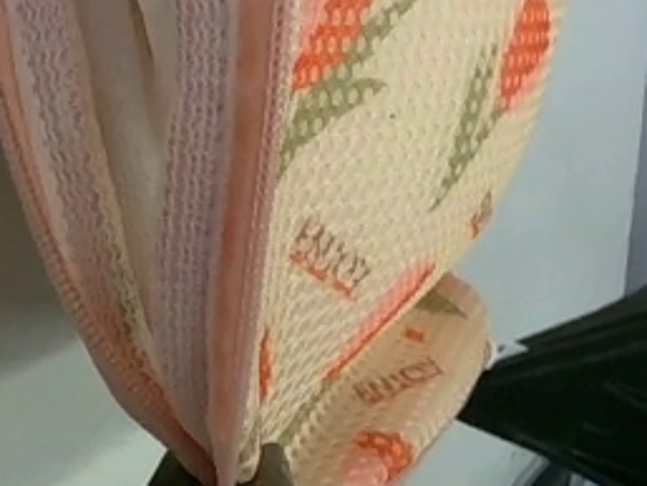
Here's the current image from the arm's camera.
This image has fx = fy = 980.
**Question:** What's the camera's distance to the spot at pixel 44,409?
[A] 212 mm
[B] 124 mm
[C] 362 mm
**Answer:** A

**Question:** Compute the depth of the spot at pixel 625,31 in camera coordinates.
[A] 552 mm
[B] 2610 mm
[C] 1201 mm
**Answer:** A

**Question:** Tell me the distance from the viewpoint to the spot at pixel 459,449.
[A] 1872 mm
[B] 443 mm
[C] 911 mm
[D] 3846 mm
**Answer:** B

**Question:** Which sits in front relative to the camera, the spot at pixel 8,439 or the spot at pixel 119,253?
[A] the spot at pixel 119,253
[B] the spot at pixel 8,439
**Answer:** A

**Question:** From the spot at pixel 537,134, how far is the spot at pixel 8,439?
[A] 315 mm
[B] 593 mm
**Answer:** A

